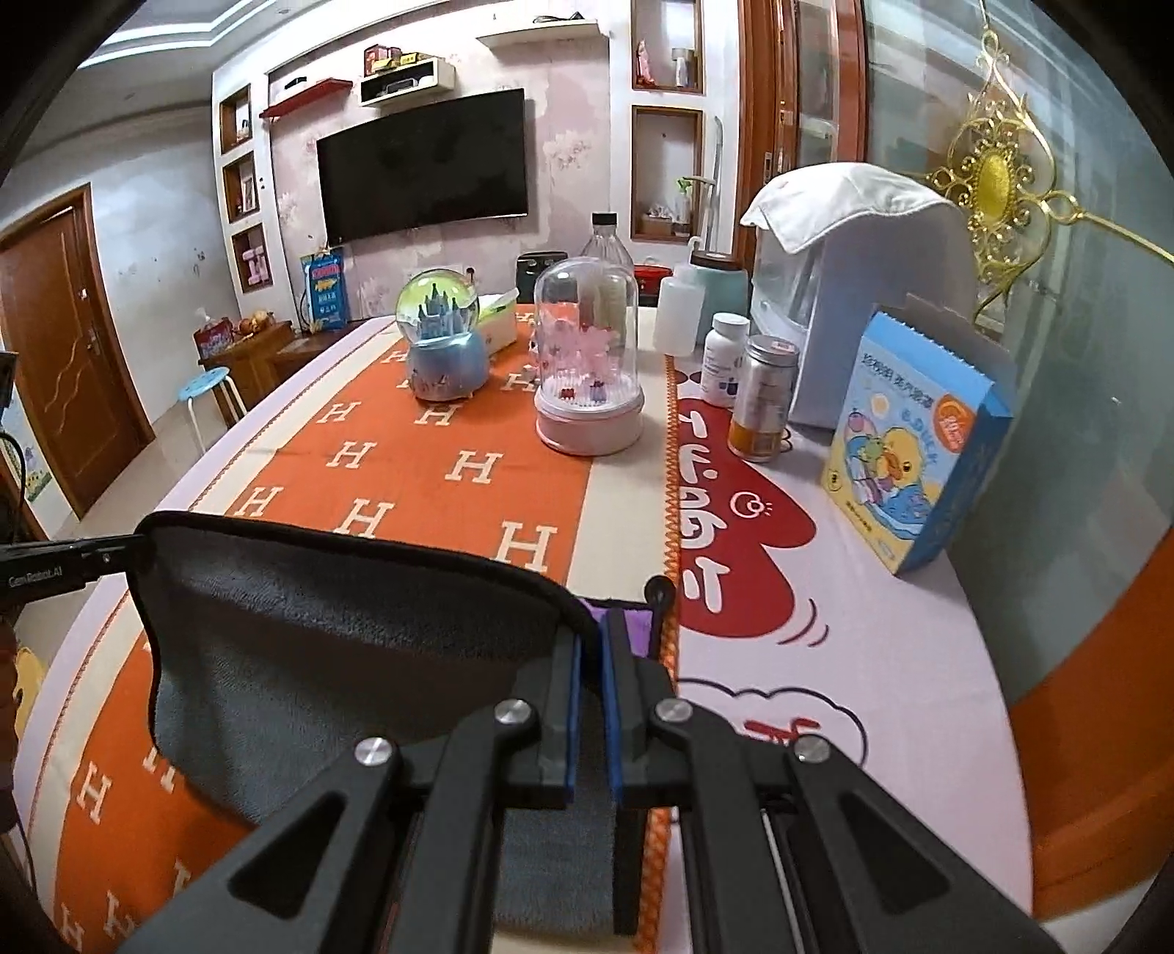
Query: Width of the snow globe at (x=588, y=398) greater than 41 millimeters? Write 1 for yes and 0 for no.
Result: 1
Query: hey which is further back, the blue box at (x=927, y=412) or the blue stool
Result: The blue stool
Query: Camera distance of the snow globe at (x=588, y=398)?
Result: 404 millimeters
